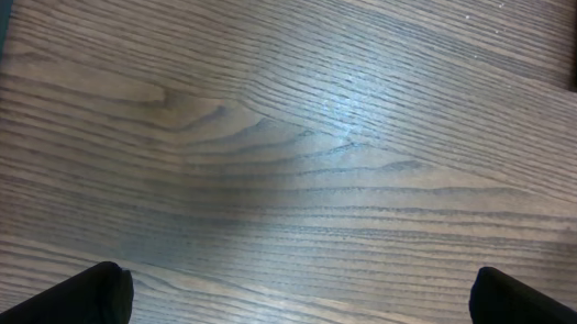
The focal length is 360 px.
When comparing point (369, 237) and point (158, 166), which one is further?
point (369, 237)

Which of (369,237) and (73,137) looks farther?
(369,237)

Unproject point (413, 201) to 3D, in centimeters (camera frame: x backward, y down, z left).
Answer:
(-26.4, 3.0, -9.4)

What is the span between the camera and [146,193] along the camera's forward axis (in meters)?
0.245

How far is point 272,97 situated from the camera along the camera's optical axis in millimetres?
244

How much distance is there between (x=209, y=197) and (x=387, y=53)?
15.9 centimetres

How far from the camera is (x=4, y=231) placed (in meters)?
0.239

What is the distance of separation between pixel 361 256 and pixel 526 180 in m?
0.143

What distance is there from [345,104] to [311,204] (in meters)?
0.075

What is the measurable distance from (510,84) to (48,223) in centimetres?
34.0

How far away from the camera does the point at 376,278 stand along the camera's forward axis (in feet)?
0.888

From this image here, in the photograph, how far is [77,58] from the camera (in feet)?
0.748

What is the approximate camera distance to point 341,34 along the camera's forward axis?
0.242m

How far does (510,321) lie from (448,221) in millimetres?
205

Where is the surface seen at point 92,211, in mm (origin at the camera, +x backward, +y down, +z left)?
(-243, 33, 132)

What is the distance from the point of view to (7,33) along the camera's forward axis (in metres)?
0.222

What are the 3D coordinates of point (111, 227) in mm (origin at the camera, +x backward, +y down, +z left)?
(-246, 45, 121)

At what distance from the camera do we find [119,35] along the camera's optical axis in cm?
22.9

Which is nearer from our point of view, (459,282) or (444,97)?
(444,97)

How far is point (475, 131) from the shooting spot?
0.261 metres

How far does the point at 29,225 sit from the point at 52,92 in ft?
0.296
